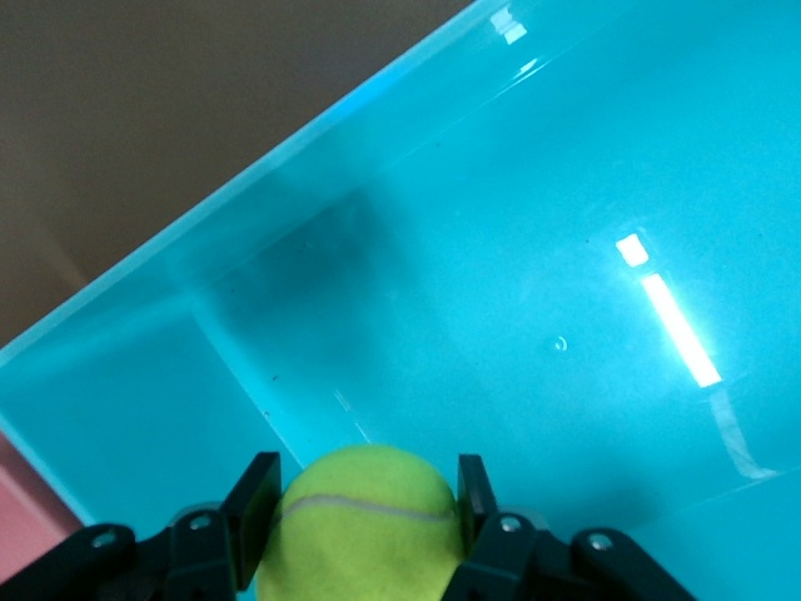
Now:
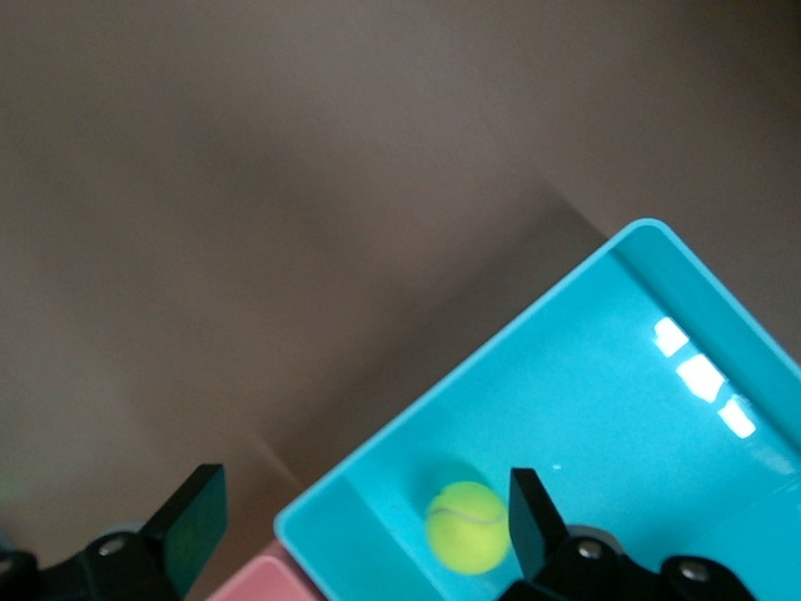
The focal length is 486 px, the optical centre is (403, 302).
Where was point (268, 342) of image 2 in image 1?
[81, 60]
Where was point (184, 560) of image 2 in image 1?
on the gripper
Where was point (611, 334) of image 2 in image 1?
[727, 116]
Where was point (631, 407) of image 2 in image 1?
[722, 256]
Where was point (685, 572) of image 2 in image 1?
on the gripper
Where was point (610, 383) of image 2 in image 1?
[698, 209]
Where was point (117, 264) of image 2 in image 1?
out of view
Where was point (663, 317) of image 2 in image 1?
out of view
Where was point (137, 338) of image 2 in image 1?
out of view
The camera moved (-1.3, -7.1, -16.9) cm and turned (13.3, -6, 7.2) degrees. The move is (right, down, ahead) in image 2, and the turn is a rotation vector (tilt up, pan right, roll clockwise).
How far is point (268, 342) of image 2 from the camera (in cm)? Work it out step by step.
Match in image 1: (81, 60)
Lens distortion: small
Without the rotation = (81, 60) rotated by (-13.3, 6, -7.2) degrees = (152, 231)
Parallax in x = 152 - 268 = -116 px
Pixels from centre = 152 - 403 = -251 px
Depth = (focal length * move right - pixels from centre * move ahead) / parallax = (486 * (-1.3) - (-251) * (-16.9)) / (-116) = (-631.8 - 4241.9) / (-116) = -4873.7 / (-116) = 42.0 cm
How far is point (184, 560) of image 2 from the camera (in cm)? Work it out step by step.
Match in image 1: it moves with the camera, so can't triangulate
Depth by eye ≈ 12.1 cm
